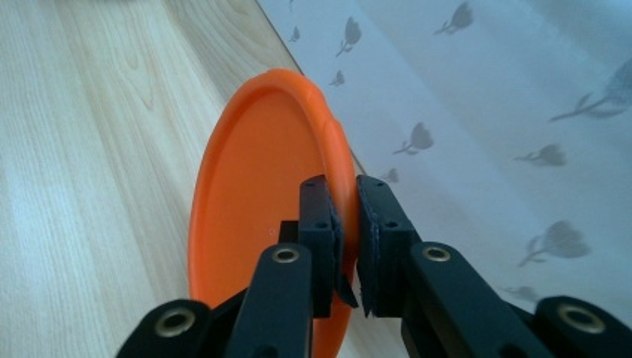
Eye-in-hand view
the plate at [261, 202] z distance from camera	18.1 cm.
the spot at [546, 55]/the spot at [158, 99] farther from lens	The spot at [158, 99].
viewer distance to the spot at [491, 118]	16.5 cm.
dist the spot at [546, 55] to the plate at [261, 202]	15.0 cm.
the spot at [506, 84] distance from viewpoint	15.3 cm.
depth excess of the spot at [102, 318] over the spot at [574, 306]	13.8 cm.
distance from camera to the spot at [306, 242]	7.7 cm.
